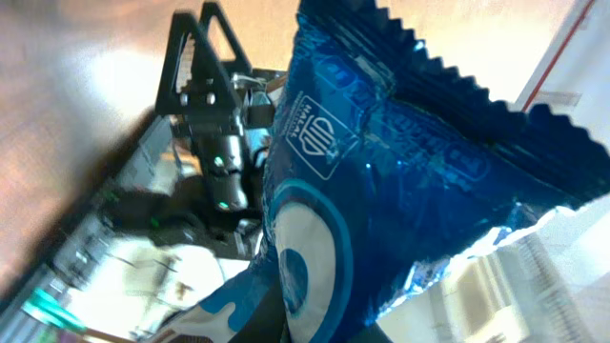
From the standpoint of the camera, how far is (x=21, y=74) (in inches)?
11.36

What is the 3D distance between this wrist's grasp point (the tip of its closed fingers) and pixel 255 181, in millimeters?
250

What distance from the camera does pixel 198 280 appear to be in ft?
1.584

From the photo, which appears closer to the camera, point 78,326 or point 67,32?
point 67,32

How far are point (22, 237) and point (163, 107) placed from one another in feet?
0.706

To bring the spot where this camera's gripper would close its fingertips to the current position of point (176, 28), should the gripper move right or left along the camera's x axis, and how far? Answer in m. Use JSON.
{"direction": "left", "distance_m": 0.098}

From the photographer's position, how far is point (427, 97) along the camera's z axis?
0.074 m

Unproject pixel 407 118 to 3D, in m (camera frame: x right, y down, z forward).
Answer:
(0.024, -0.013, 0.074)

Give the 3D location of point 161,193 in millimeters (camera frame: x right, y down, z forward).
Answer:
(-184, 28, 389)

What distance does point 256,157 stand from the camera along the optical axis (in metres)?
0.332

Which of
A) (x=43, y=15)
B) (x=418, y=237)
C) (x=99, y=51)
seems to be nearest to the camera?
(x=418, y=237)

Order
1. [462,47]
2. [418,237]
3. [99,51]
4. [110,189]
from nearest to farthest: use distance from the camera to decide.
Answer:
[418,237] → [99,51] → [110,189] → [462,47]

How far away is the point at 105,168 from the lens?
419mm

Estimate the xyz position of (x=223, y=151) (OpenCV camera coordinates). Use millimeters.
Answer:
(-83, -21, 307)

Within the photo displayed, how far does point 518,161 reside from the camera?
6.9 cm

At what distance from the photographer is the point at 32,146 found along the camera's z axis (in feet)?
1.010

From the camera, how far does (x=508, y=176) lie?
69 millimetres

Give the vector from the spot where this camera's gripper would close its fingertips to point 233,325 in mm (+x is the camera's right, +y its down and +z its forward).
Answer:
(-24, 18, 8)

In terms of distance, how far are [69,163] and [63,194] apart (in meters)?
0.037

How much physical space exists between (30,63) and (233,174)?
22.1cm

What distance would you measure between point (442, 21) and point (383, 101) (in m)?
0.736

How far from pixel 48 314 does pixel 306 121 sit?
431 mm

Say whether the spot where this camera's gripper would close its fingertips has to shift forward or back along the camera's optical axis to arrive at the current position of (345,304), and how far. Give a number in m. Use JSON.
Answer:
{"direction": "back", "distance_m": 0.030}

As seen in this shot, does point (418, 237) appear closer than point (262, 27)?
Yes

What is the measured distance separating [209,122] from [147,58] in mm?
317

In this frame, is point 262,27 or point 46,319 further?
point 262,27

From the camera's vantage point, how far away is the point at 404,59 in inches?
2.92
